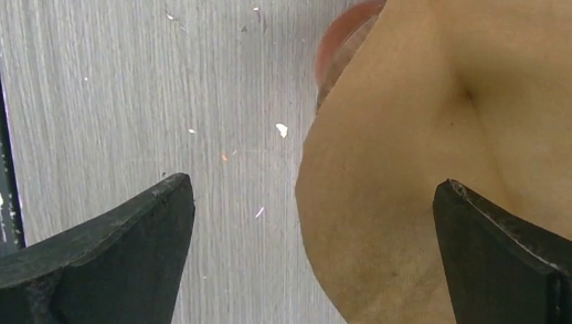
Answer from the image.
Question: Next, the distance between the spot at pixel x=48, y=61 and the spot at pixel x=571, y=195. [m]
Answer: 0.320 metres

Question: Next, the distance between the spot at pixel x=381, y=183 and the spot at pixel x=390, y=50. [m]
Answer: 0.038 metres

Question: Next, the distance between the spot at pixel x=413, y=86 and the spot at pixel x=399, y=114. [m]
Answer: 0.009 metres

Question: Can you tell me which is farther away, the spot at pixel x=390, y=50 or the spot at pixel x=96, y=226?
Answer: the spot at pixel x=390, y=50

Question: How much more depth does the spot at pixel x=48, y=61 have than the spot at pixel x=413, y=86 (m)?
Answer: 0.191 metres

